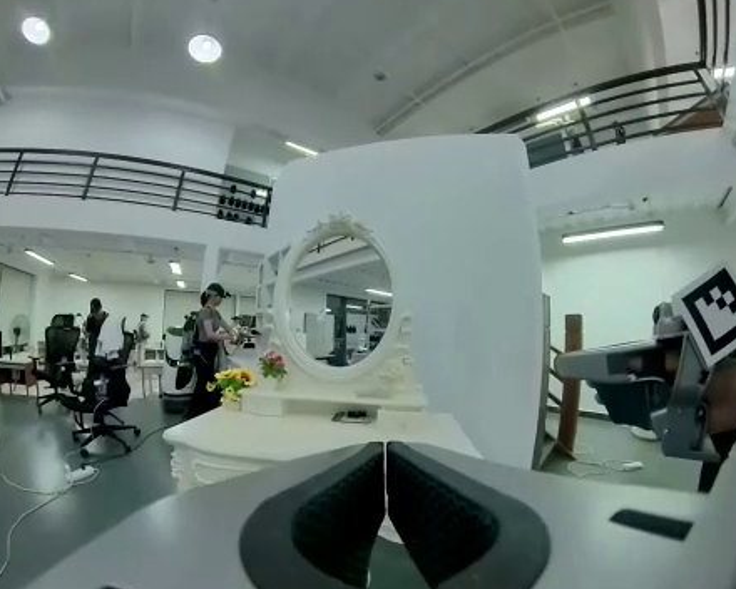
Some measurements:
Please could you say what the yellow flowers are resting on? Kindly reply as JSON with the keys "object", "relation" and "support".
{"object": "yellow flowers", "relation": "on", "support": "white dressing table"}

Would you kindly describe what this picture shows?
The picture shows a large indoor workspace seen from behind a gripper, with a white dressing table and oval mirror in front of a white partition, and office chairs and people in the background on the left.

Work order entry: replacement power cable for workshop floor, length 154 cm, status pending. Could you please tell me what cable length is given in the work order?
The cable length given in the work order is 154 cm.

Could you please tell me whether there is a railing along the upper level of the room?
Yes, a dark railing runs along the upper level.

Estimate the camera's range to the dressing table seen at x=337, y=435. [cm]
74.4

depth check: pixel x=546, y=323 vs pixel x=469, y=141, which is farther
pixel x=469, y=141

